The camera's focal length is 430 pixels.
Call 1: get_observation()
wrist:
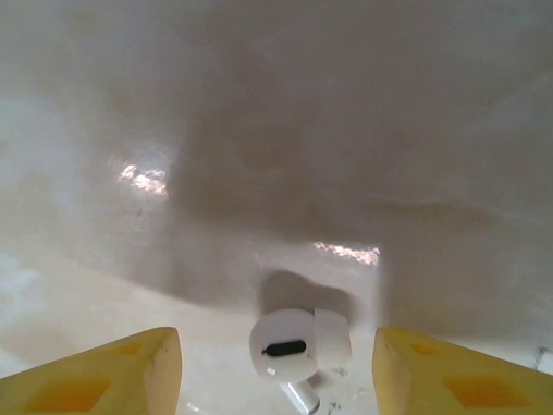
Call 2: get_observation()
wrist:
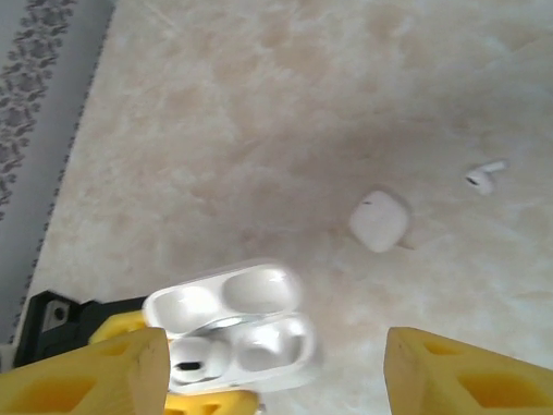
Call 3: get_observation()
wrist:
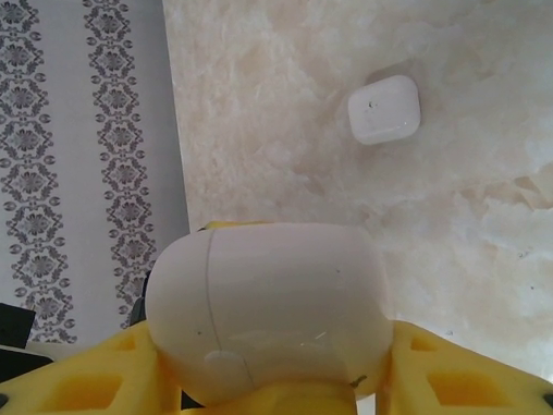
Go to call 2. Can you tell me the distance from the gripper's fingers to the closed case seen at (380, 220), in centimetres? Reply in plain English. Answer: Looks like 27.1 cm.
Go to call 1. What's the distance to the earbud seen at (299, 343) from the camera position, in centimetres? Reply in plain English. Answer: Its depth is about 8.8 cm.
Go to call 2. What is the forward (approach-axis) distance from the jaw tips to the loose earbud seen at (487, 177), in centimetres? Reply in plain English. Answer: Close to 23.6 cm.
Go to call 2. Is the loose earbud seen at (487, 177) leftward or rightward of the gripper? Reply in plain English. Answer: Right for the loose earbud seen at (487, 177).
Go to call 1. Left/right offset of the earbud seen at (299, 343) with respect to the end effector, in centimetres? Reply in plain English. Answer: About 0.5 cm right, I think.
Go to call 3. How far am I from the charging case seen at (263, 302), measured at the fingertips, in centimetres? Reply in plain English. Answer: Estimated at 2.3 cm.
